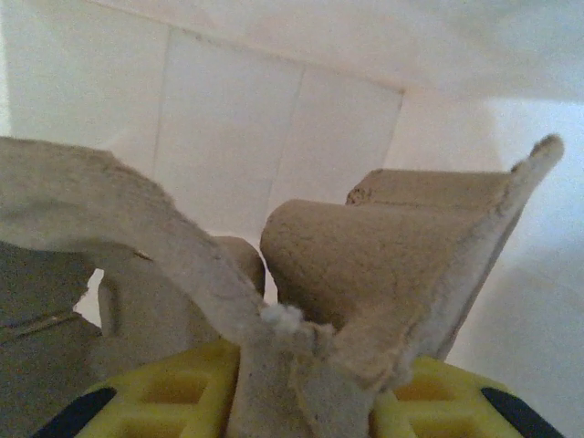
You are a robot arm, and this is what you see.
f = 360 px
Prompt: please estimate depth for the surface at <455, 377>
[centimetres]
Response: 6.8 cm.

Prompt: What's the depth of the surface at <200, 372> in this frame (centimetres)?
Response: 7.0 cm.

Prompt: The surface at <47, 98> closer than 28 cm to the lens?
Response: Yep.

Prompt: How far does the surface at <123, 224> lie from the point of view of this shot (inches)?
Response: 2.3 in.

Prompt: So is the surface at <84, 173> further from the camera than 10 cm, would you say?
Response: Nope.

